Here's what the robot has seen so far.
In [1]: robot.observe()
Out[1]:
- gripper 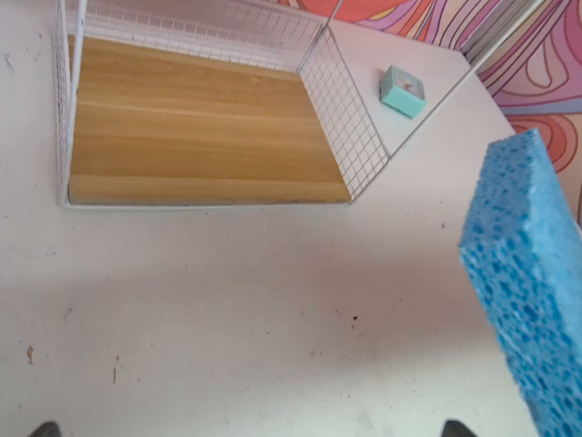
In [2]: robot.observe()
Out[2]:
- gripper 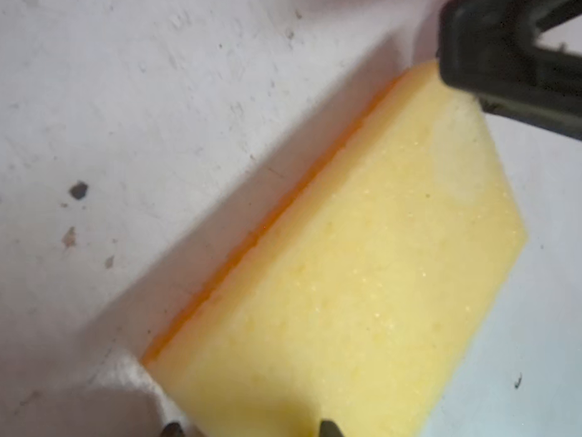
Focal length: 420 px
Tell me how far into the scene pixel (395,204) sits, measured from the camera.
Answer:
approximately 0.111 meters
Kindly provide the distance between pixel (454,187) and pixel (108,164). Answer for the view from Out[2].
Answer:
approximately 0.094 meters
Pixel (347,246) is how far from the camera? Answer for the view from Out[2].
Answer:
approximately 0.102 meters
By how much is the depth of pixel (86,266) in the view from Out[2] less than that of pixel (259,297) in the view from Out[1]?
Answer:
0.285 meters
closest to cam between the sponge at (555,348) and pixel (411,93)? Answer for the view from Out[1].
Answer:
the sponge at (555,348)
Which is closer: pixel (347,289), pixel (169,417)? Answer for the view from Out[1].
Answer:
pixel (169,417)
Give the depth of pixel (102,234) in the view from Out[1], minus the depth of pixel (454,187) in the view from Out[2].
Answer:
0.203 meters
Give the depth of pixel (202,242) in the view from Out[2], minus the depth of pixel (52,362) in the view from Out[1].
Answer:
-0.167 meters
